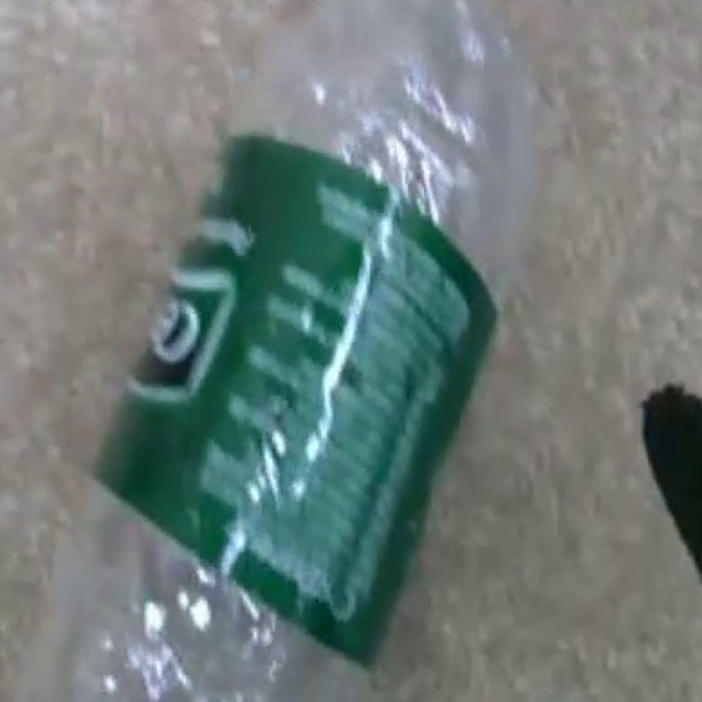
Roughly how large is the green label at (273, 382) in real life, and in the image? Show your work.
Actual size ≈ 5.3 cm
Edge pixels: (152, 336), (447, 449)
Size in pixels = sqrt((447 - 152)^2 + (449 - 336)^2) = 316 px
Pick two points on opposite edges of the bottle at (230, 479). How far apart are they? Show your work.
Actual size ≈ 5.5 cm
Edge pixels: (108, 437), (413, 543)
Size in pixels = sqrt((413 - 108)^2 + (543 - 437)^2) = 323 px
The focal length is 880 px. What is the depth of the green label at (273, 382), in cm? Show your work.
Depth = focal length * actual size / size in pixels = 880 * 5.3 / 316 = 14.8 cm
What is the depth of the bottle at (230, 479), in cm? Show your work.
Depth = focal length * actual size / size in pixels = 880 * 5.5 / 323 = 15.0 cm
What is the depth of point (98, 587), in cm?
15.2
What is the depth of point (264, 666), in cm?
14.2
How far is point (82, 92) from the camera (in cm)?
21.7
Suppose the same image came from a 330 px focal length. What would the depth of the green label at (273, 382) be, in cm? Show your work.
Depth = focal length * actual size / size in pixels = 330 * 5.3 / 316 = 5.5 cm
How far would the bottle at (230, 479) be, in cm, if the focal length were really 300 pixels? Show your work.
Depth = focal length * actual size / size in pixels = 300 * 5.5 / 323 = 5.1 cm
